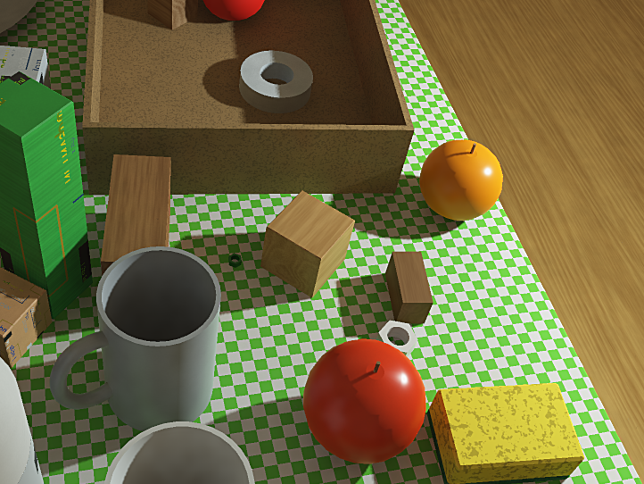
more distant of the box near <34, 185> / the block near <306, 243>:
block
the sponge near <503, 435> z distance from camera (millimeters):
553
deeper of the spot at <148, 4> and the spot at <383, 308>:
spot at <148, 4>
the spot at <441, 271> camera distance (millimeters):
680
